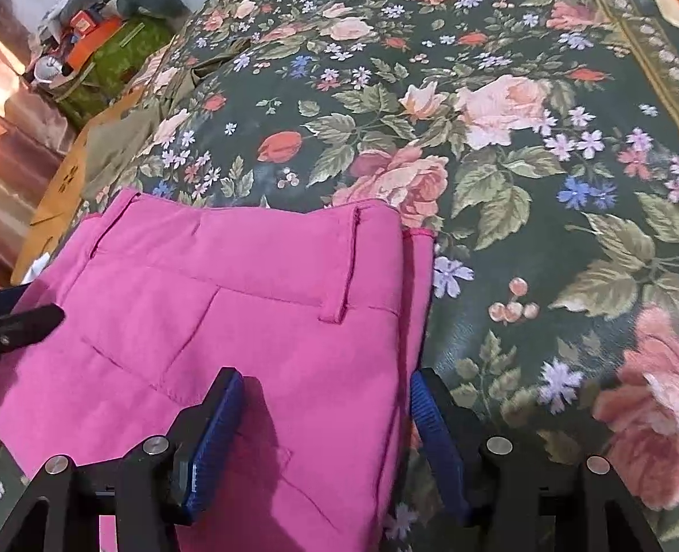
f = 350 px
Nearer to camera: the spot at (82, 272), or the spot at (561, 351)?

spot at (561, 351)

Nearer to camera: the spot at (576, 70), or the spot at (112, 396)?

spot at (112, 396)

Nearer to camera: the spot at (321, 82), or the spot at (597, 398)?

spot at (597, 398)

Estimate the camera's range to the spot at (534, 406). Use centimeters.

9.1

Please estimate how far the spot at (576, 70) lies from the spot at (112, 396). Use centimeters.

27.5

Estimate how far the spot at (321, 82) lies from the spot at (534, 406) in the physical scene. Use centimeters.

22.5

